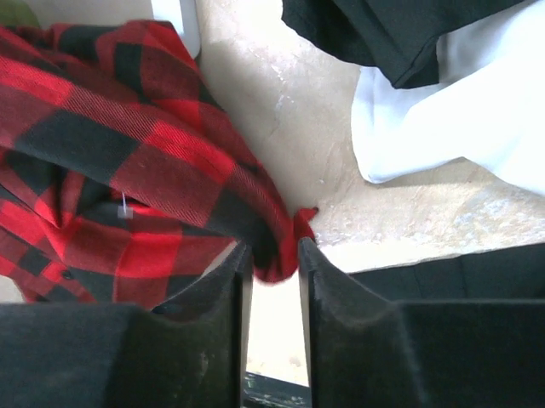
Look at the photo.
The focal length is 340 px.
Distance of the surface at (520, 272) relative to the surface at (405, 219)?
0.070 metres.
What depth does the camera see the surface at (520, 272) at?
0.190 metres.
What distance is the surface at (283, 382) from the camera at?
0.304 metres.
Is the surface at (366, 159) farther from the camera than the surface at (463, 25), or is it the other way around?
The surface at (366, 159).
What distance is the surface at (229, 82) from the camera at?
0.266 metres.
